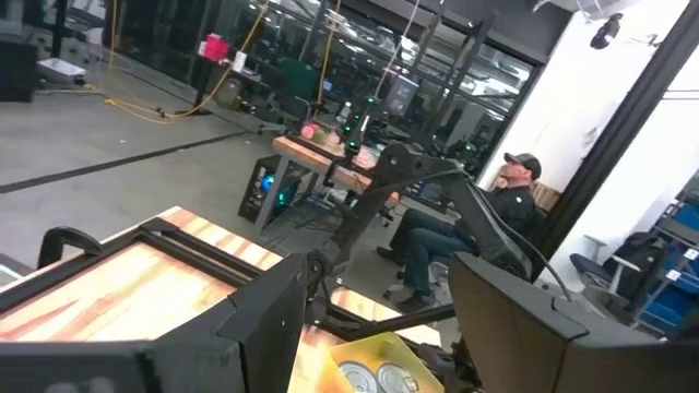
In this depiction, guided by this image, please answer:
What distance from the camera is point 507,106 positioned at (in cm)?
449.8

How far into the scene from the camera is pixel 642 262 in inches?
136.99

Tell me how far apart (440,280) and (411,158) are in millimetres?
2055

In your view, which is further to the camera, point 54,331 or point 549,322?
point 54,331

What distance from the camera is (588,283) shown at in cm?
379.0

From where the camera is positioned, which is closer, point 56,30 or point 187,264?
point 187,264

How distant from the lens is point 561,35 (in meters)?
4.22

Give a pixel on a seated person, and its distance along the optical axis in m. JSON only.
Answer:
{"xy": [513, 197], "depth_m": 2.226}

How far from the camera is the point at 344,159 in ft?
6.75

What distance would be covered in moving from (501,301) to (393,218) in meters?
3.67

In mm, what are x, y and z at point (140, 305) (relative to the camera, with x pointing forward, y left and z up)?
(614, 370, -184)

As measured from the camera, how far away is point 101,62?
4.73 m

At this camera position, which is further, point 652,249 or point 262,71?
point 262,71

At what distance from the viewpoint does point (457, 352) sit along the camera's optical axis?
22.49 inches

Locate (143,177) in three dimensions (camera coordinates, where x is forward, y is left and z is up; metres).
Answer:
(2.759, 1.634, 0.176)

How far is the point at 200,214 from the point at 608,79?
15.134 ft

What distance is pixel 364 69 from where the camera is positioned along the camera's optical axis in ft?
14.65

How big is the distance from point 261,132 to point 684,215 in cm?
506.9
